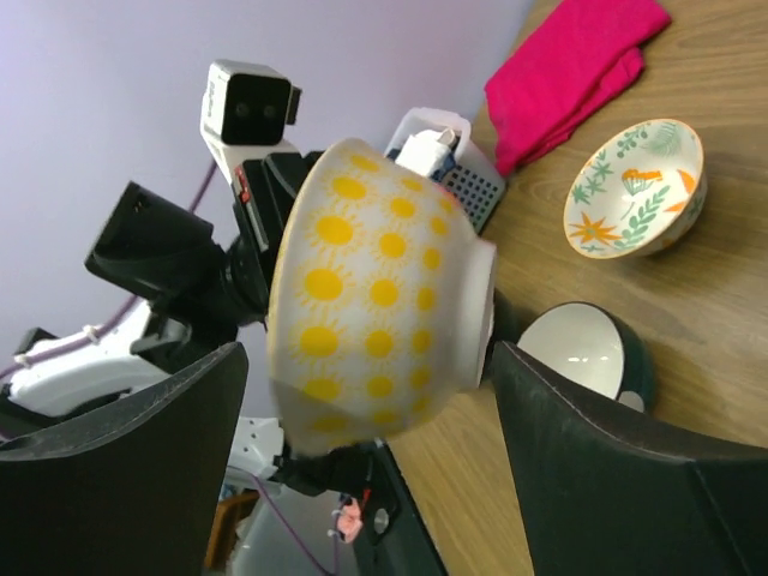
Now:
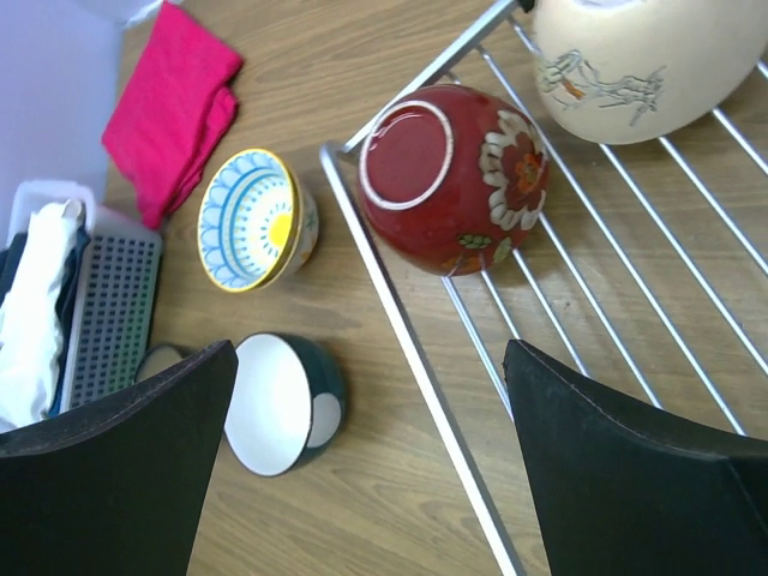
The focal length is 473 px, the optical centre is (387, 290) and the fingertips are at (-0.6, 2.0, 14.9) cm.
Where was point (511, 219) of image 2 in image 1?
out of view
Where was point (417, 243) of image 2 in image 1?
out of view
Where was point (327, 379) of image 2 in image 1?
[642, 379]
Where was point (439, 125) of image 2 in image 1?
out of view
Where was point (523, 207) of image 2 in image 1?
out of view
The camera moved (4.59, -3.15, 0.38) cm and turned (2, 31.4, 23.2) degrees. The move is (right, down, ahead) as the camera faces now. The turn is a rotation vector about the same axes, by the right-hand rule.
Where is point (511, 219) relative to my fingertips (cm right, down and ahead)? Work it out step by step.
Match in image 1: out of view, so can't triangulate
Depth by eye ≈ 25.6 cm
Right of the camera = (x - centre x) * depth / focal length = (511 - 387) * 25.6 / 473 = 6.7 cm
Down from the camera = (y - centre y) * depth / focal length = (219 - 290) * 25.6 / 473 = -3.8 cm
From the fingertips = (right, down, depth) - fingertips = (6.7, -3.8, 25.6) - (-0.6, 2.0, 14.9) = (7.3, -5.8, 10.7) cm
Between the fingers? no
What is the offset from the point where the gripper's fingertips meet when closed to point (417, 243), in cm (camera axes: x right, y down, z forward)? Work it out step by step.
Match in image 1: out of view, so can't triangulate
Depth by eye ≈ 26.2 cm
Right of the camera = (x - centre x) * depth / focal length = (417 - 387) * 26.2 / 473 = 1.7 cm
Down from the camera = (y - centre y) * depth / focal length = (243 - 290) * 26.2 / 473 = -2.6 cm
From the fingertips = (right, down, depth) - fingertips = (1.7, -2.6, 26.2) - (-0.6, 2.0, 14.9) = (2.3, -4.6, 11.3) cm
Between the fingers? no
